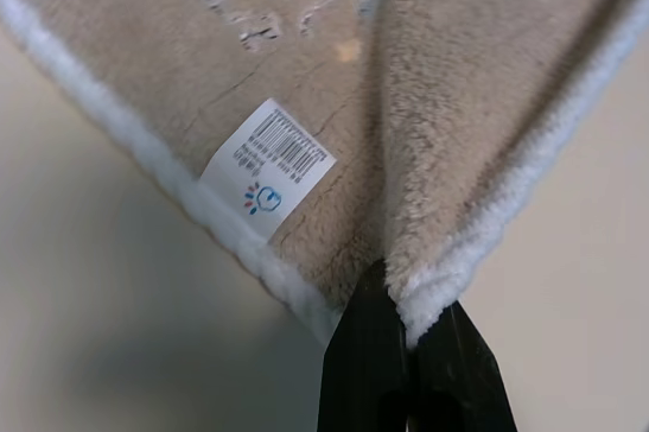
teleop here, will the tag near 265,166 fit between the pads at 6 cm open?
yep
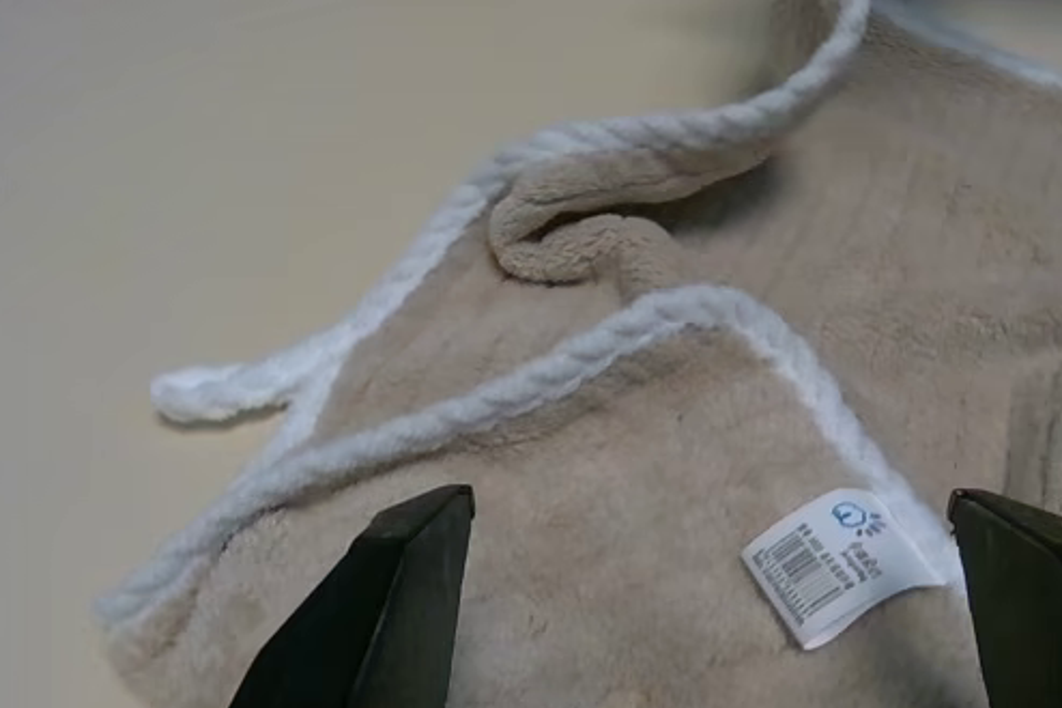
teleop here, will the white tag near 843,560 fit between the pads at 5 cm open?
yep
